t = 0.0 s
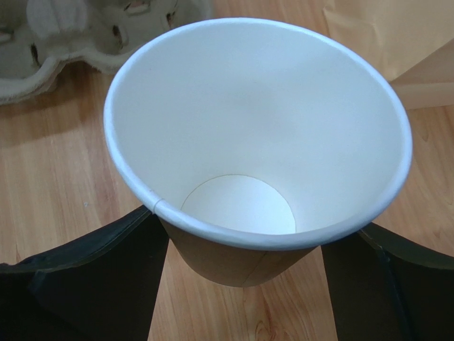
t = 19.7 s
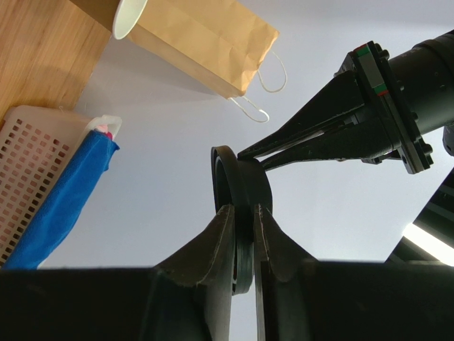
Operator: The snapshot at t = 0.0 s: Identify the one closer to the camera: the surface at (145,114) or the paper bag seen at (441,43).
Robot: Between the surface at (145,114) and the paper bag seen at (441,43), the one closer to the camera is the surface at (145,114).
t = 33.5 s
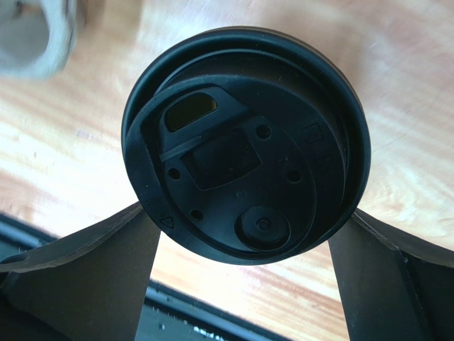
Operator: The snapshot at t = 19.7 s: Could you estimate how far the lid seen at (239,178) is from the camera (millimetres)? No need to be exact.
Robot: The distance between the camera and the lid seen at (239,178) comes out to 151mm.
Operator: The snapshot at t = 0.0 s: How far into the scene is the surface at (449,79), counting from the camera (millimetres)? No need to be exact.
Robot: From the lens, the surface at (449,79) is about 210mm away.
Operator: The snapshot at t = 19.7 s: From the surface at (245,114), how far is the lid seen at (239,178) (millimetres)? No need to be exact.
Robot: The real-world distance between the surface at (245,114) and the lid seen at (239,178) is approximately 568mm.
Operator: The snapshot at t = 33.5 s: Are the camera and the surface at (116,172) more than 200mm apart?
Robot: yes
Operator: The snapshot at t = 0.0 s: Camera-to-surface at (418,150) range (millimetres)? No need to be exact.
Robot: From the lens, the surface at (418,150) is about 275mm away.
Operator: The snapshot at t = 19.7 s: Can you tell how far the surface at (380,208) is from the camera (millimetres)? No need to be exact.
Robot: The depth of the surface at (380,208) is 802mm.
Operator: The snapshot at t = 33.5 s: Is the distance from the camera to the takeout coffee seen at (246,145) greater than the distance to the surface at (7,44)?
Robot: no
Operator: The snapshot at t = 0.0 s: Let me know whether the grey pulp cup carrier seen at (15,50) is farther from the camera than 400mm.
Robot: no
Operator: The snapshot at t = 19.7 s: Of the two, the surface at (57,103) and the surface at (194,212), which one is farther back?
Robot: When the surface at (57,103) and the surface at (194,212) are compared by camera distance, the farther is the surface at (194,212).
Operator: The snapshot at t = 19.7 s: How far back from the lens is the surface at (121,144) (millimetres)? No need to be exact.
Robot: The distance between the camera and the surface at (121,144) comes out to 702mm.
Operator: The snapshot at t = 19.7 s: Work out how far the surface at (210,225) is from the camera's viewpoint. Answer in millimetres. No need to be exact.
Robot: Seen from the camera, the surface at (210,225) lies at a depth of 105mm.
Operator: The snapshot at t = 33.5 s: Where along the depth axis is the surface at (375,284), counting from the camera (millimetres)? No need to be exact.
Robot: The camera sees the surface at (375,284) at a depth of 90mm.
